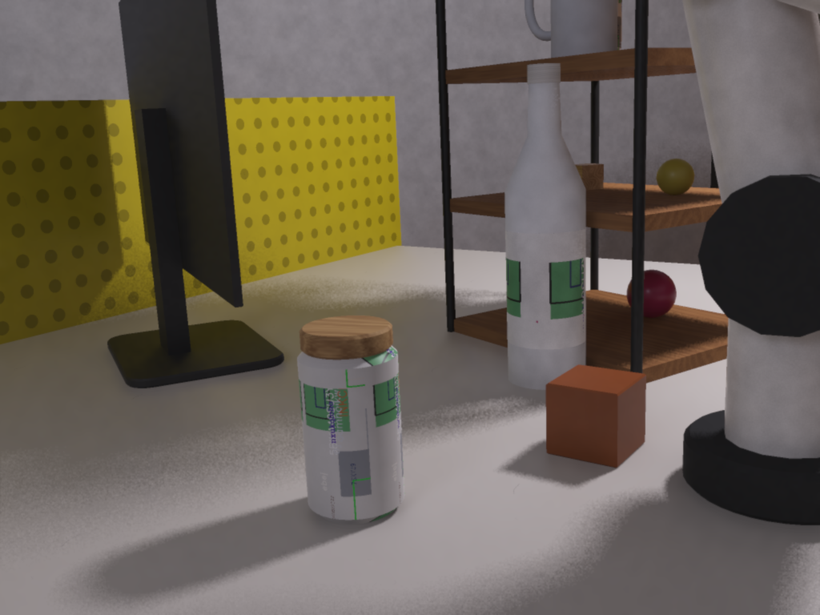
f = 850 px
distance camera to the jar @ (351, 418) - 53.7 cm.
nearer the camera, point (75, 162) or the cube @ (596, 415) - The cube @ (596, 415).
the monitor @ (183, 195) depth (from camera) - 88.5 cm.
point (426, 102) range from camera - 303.3 cm.
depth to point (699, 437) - 58.6 cm.
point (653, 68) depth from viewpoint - 81.0 cm.
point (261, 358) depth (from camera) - 92.5 cm.
